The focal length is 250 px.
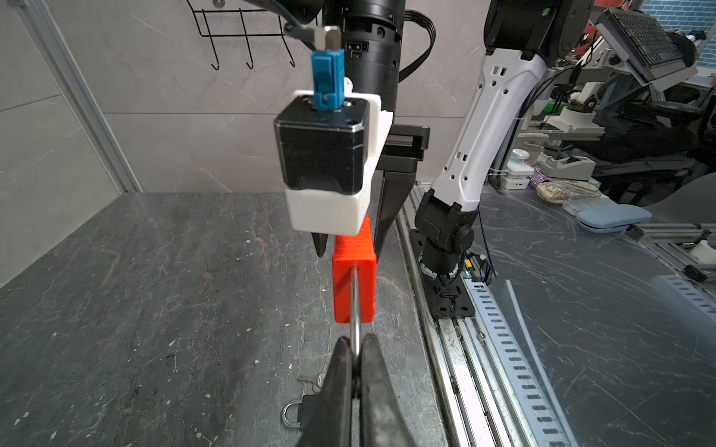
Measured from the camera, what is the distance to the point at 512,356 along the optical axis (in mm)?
355

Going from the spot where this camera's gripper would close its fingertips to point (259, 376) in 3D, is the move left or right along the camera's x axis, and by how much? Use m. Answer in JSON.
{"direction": "left", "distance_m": 0.128}

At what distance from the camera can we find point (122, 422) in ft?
0.952

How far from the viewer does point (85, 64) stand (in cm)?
55.5

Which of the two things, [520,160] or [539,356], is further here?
[520,160]

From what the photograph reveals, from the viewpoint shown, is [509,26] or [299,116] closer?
[299,116]

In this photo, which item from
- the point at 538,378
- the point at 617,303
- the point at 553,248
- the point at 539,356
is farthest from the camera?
the point at 553,248

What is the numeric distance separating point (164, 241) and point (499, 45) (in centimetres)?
66.9

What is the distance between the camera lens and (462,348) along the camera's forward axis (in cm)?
36.8

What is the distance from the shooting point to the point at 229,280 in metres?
0.452

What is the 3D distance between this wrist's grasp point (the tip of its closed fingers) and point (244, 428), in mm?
296

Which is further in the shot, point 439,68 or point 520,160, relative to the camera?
point 520,160

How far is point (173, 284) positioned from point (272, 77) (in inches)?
18.11

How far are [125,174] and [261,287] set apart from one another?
562 millimetres

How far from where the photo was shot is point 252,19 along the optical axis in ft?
1.743

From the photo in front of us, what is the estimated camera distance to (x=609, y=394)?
0.319 m

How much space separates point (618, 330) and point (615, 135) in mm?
1086

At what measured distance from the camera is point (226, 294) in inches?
16.84

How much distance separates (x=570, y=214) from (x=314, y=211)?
2.452 feet

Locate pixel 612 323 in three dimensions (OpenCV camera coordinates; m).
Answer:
(0.402, 0.165, 0.394)

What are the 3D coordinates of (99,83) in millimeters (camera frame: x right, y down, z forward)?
(-594, -275, 576)

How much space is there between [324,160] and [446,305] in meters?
0.389

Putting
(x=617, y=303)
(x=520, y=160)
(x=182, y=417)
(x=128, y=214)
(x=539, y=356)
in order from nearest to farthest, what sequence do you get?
(x=182, y=417)
(x=539, y=356)
(x=617, y=303)
(x=128, y=214)
(x=520, y=160)

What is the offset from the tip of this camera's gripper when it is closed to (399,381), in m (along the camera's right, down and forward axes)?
(0.056, 0.158, 0.236)

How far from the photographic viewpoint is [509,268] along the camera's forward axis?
18.95 inches

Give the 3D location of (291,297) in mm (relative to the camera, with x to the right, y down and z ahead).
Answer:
(-112, 136, 426)

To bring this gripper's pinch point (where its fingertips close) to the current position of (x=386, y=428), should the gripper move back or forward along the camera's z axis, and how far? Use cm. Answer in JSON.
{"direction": "back", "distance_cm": 3.4}
